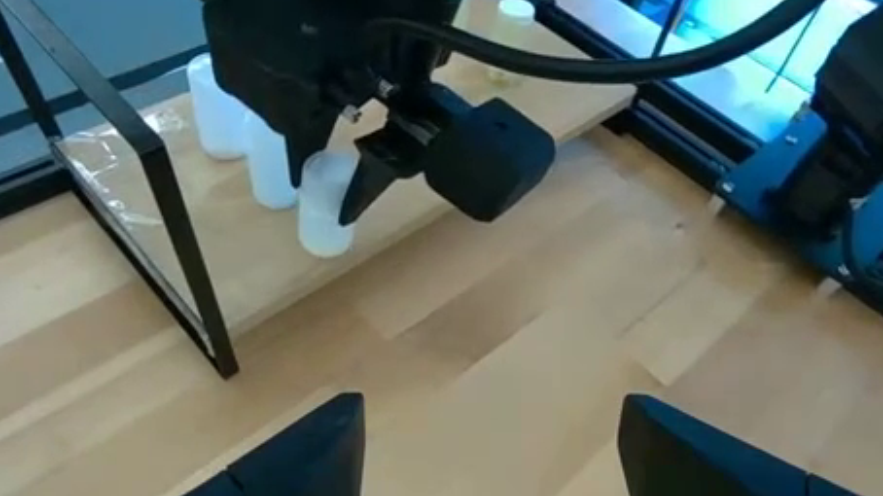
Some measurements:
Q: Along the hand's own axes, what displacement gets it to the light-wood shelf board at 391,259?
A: left by 4.1 cm, down by 5.6 cm and forward by 34.1 cm
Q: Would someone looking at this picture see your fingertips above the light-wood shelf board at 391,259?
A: no
